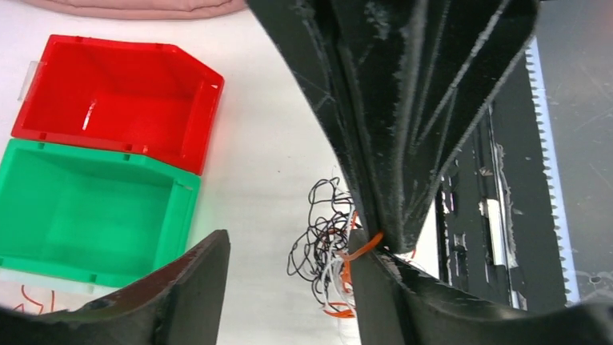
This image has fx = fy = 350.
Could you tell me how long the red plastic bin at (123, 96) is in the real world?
I make the red plastic bin at (123, 96) about 18.3 centimeters.
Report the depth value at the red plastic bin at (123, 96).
Maybe 42.6 centimeters.
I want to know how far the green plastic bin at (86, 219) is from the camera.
Somewhere near 38.9 centimeters.
